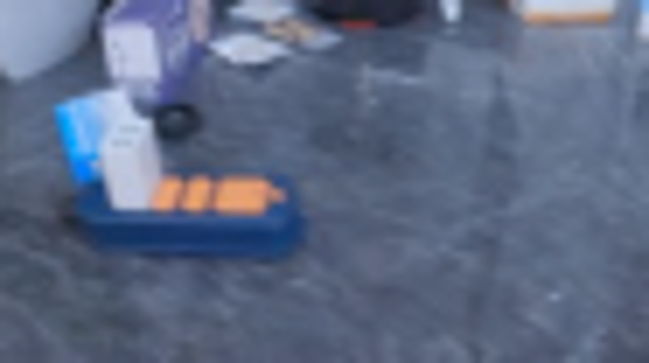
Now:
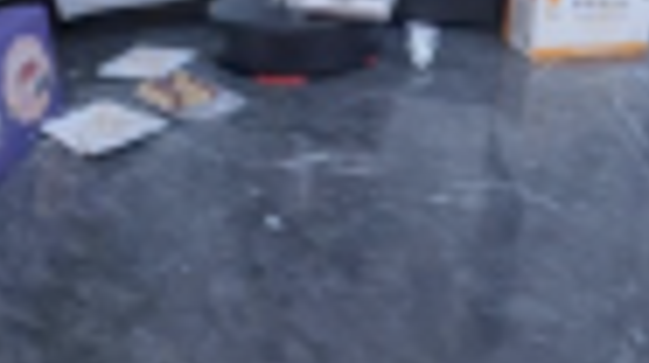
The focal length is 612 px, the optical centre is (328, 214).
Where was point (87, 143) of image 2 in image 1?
[242, 57]
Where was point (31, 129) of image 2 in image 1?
[200, 47]
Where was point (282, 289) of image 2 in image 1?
[385, 134]
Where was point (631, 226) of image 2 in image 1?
[575, 117]
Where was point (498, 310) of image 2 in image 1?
[497, 148]
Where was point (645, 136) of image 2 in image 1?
[594, 71]
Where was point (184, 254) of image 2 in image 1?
[327, 118]
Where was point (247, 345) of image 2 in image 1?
[372, 156]
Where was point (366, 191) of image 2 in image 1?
[423, 91]
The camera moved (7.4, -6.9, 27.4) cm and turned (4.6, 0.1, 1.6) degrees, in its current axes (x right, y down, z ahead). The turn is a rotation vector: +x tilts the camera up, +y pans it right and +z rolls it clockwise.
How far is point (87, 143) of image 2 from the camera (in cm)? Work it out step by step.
Same point in image 1: (242, 57)
Lens distortion: too large to triangulate
Depth by eye ≈ 42.6 cm
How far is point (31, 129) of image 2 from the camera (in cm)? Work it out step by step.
Same point in image 1: (200, 47)
Lens distortion: too large to triangulate
Depth by eye ≈ 43.2 cm
